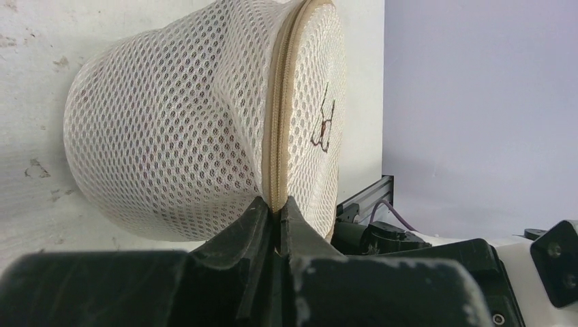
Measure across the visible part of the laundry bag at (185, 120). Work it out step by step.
Actual size: about 18.3 cm
Edges: (65, 120), (343, 120)
Size in pixels = 343 - 65 = 278 px
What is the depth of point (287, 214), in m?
0.11
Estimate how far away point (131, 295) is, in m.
0.03
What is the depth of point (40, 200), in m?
0.19
